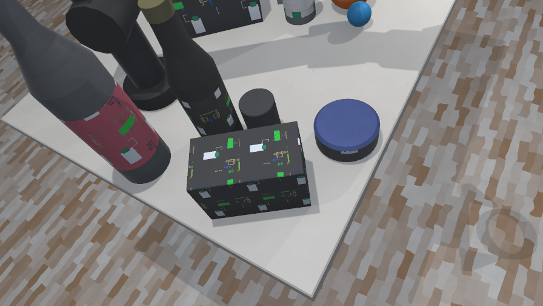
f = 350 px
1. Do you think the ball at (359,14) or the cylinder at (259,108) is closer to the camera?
cylinder
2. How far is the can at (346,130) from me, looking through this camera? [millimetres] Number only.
443
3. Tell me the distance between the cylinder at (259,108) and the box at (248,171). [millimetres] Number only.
107
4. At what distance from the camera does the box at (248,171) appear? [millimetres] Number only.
377
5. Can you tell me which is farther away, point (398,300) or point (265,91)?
point (398,300)
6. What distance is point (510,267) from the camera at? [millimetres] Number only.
1114
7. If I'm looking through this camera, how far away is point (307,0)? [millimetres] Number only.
587
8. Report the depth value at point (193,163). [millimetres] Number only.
397
